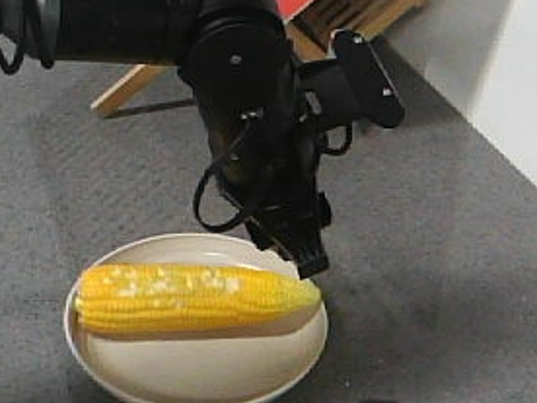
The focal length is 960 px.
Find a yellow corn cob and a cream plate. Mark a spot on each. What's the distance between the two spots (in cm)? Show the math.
Yellow corn cob: at (121, 296), depth ~ 69.1 cm
Cream plate: at (211, 374), depth ~ 69.3 cm
Offset across the image ~ 8.5 cm
Depth offset = 69.3 - 69.1 = 0.2 cm
Straight-line distance = sqrt(offset across the image**2 + depth offset**2) = sqrt(8.5**2 + 0.2**2) = 8.5 cm
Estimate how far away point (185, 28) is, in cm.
45.7
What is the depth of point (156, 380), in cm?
67.8
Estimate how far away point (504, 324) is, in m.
0.800
